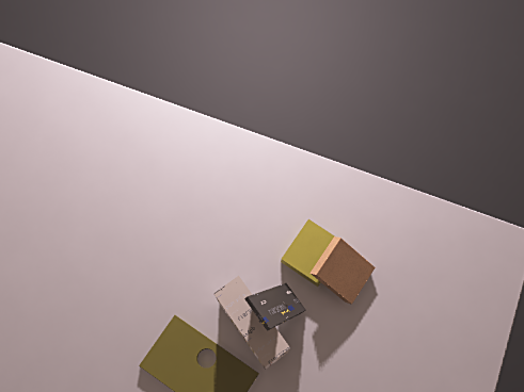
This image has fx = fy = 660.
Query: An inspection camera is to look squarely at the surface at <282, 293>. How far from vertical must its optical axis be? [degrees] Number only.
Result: 64
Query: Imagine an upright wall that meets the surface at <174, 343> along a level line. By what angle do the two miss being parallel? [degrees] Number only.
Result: 90
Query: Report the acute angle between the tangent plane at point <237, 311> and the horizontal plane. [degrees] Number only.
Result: 0
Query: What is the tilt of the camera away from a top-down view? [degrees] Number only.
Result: 16
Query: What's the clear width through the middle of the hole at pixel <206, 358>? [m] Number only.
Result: 0.029
